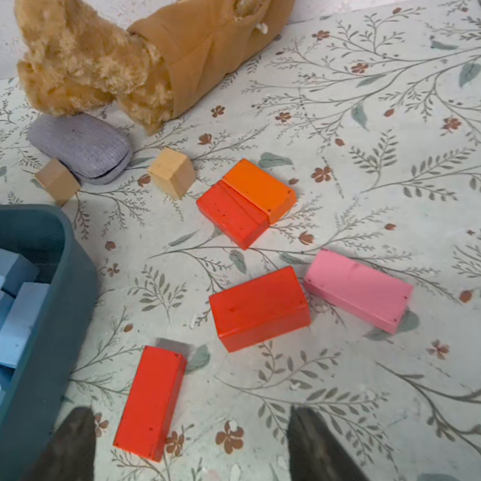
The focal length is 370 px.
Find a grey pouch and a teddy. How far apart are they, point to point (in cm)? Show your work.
Grey pouch: at (80, 140), depth ≈ 38.7 cm
Teddy: at (153, 66), depth ≈ 34.9 cm
Difference across the image ≈ 9.9 cm
Depth difference = 38.7 - 34.9 = 3.8 cm
Distance = √(difference across the image² + depth difference²) = √(9.9² + 3.8²) = 10.6 cm
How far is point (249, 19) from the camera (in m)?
0.316
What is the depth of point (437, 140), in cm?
29.7
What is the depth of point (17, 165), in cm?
47.2
